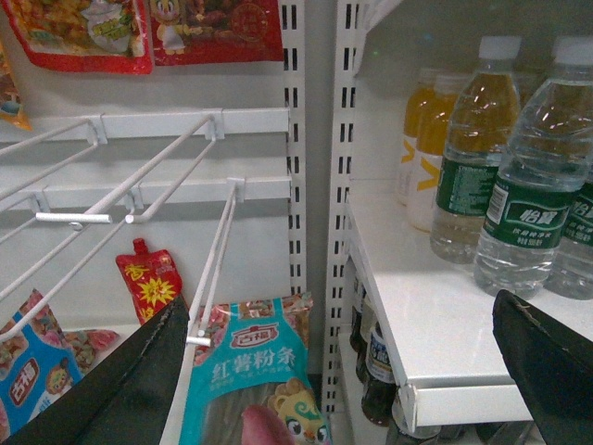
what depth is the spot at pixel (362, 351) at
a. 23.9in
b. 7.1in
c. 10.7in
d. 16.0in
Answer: a
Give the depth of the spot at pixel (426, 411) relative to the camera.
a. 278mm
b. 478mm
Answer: a
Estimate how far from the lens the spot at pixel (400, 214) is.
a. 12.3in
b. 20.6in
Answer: b
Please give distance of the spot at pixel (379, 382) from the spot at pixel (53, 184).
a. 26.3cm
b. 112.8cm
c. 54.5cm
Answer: c
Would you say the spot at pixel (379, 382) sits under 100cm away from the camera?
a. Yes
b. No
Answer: a
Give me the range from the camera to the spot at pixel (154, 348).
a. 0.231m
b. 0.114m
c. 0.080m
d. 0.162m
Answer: c
